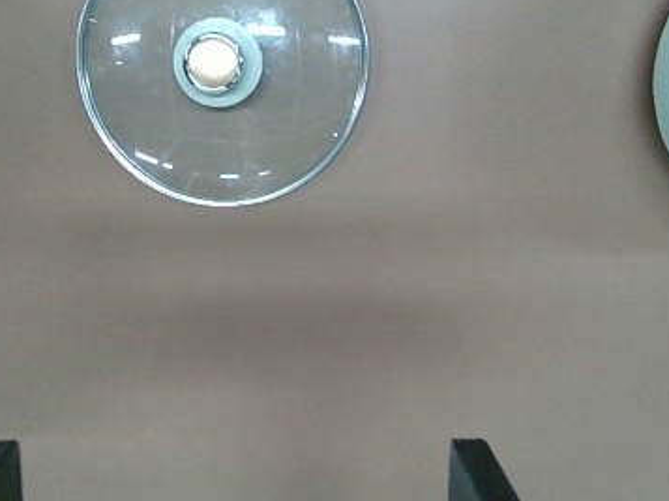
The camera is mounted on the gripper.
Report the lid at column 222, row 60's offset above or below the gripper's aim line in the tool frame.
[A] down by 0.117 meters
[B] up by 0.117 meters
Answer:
B
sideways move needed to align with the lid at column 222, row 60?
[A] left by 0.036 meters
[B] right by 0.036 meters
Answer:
A
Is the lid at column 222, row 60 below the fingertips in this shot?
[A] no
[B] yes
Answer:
A
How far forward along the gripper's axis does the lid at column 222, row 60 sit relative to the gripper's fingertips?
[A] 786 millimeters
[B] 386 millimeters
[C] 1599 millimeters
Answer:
B
